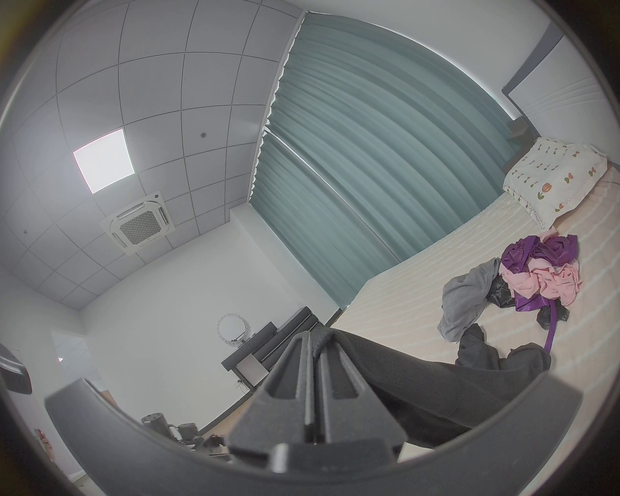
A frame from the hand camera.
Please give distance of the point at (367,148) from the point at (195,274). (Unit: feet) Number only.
10.8
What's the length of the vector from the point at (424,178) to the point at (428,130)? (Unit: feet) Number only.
1.4
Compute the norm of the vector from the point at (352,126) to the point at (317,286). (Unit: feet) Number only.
8.4
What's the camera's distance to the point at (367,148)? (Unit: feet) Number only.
4.7
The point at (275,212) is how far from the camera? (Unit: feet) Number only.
9.7
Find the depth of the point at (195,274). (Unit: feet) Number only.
8.9
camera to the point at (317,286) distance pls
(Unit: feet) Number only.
10.2
